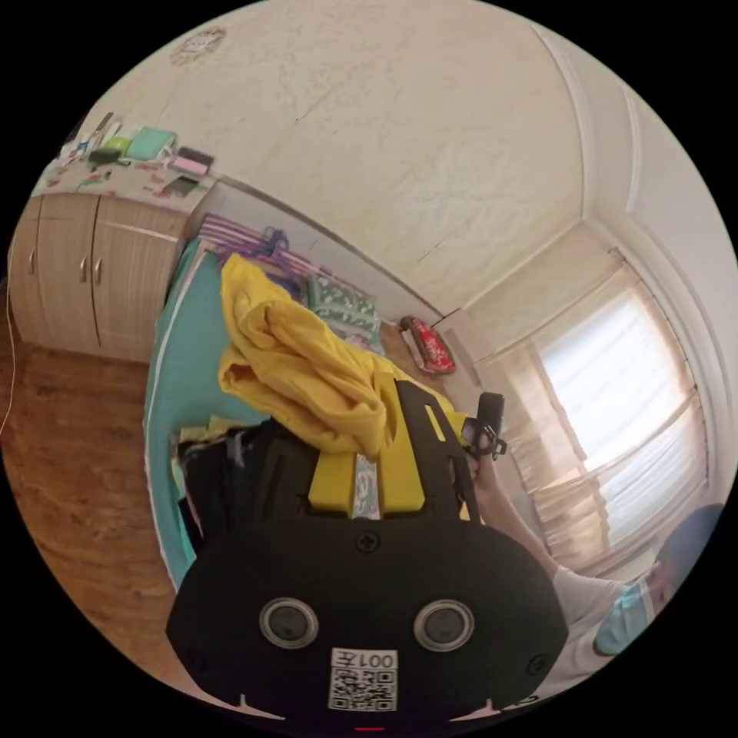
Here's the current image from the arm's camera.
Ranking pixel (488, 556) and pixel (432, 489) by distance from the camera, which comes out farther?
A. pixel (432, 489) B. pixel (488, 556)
A.
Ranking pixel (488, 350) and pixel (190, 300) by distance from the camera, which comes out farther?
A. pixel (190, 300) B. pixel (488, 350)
B.
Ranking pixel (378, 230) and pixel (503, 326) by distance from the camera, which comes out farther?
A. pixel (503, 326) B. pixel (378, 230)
A.
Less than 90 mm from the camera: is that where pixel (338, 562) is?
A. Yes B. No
A.
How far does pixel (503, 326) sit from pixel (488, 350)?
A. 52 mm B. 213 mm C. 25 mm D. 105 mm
B.
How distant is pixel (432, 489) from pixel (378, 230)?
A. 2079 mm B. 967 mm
B.
